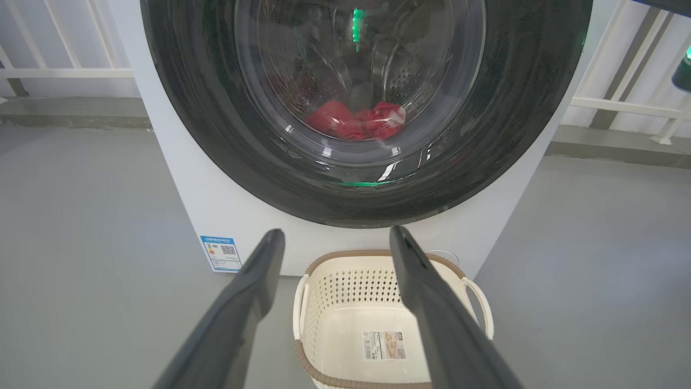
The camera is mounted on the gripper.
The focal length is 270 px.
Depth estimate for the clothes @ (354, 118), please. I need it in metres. 0.418 metres.
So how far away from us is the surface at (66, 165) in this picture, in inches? 34.2 inches.
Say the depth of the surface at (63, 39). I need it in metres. 0.867 metres.
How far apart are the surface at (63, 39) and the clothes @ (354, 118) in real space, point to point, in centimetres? 118.2 centimetres.
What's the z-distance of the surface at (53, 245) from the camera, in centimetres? 60.4 centimetres.
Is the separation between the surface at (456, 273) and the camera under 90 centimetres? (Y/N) Y.
